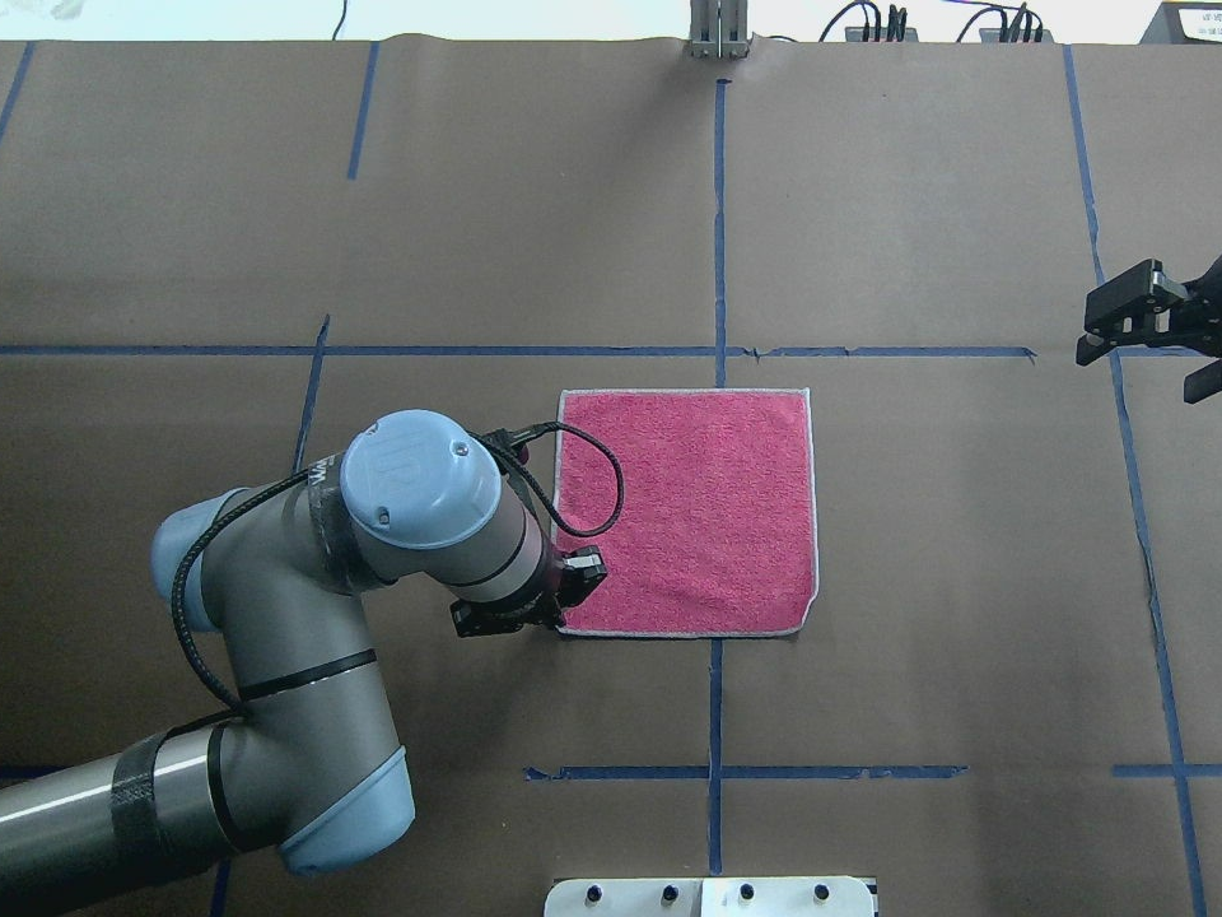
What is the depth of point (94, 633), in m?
0.791
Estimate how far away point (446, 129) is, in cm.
98.9
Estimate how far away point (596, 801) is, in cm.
74.5
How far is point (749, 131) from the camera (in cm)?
99.1
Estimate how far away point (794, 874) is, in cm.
72.0
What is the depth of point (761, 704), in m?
0.778
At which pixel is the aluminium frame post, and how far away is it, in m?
(718, 29), 0.992 m
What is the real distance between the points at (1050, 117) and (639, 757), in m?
0.813
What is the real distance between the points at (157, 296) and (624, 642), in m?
0.602
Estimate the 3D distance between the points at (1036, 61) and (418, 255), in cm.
73.1
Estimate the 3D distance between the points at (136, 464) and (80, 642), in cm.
16.9
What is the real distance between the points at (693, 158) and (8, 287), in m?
0.718
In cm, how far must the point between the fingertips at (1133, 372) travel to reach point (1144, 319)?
7.6
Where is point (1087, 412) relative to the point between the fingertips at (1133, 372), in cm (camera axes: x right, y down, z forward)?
5.2, 1.8, 22.0
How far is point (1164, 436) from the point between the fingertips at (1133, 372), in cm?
23.9
